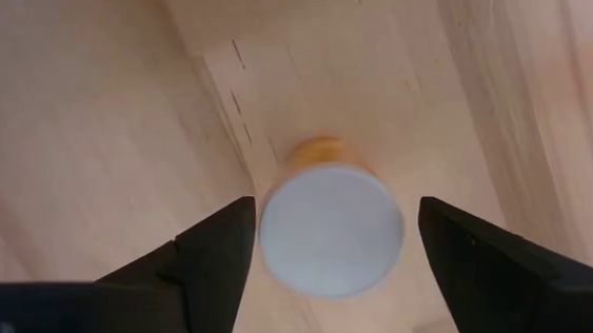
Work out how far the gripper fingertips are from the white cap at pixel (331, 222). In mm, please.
The white cap at pixel (331, 222) is 6 millimeters away.
